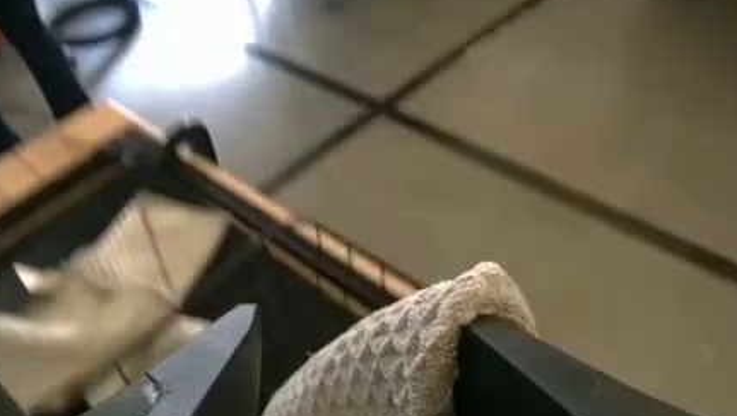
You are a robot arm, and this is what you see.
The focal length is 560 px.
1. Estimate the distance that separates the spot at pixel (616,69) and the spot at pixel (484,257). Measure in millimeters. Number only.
1136
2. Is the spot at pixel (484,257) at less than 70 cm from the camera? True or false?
False
